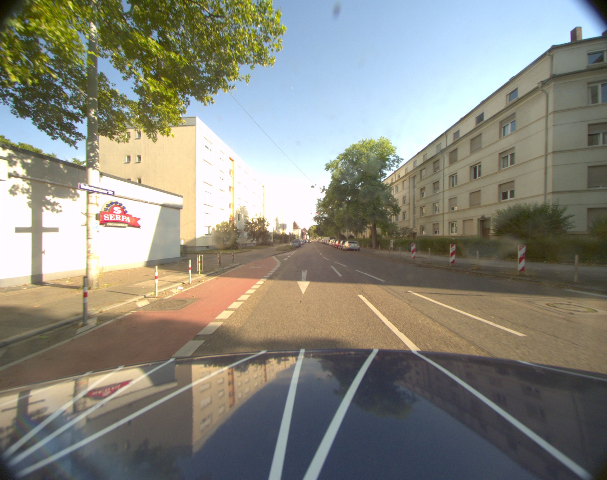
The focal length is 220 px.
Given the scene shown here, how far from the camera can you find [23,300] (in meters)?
5.98

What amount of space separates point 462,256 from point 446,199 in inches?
614

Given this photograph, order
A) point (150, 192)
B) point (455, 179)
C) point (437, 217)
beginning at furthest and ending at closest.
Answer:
1. point (437, 217)
2. point (455, 179)
3. point (150, 192)

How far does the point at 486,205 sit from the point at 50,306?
102 ft

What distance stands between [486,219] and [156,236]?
29.2 m

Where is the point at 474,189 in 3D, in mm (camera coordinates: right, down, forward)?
(18841, -5566, 24025)

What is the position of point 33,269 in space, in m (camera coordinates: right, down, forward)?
(-9.16, 1.02, 7.29)

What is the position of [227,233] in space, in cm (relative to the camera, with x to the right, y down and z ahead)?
(-1024, -88, 2879)

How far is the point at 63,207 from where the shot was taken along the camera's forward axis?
26.6ft

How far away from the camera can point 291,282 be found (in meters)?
8.67

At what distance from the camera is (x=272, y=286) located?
809 centimetres

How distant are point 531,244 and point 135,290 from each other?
792 inches

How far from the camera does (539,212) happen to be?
14206 mm

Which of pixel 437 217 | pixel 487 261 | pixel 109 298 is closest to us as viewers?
pixel 109 298

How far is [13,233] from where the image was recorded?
6819 mm

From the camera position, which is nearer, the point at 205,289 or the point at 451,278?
the point at 205,289

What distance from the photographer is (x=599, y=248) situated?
1085cm

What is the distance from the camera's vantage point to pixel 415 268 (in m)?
12.3

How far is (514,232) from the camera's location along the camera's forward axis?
1479cm

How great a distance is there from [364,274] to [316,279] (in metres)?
2.46

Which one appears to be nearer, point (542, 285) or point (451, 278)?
point (542, 285)

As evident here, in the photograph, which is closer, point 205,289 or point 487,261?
point 205,289

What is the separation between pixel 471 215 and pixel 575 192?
8750 mm
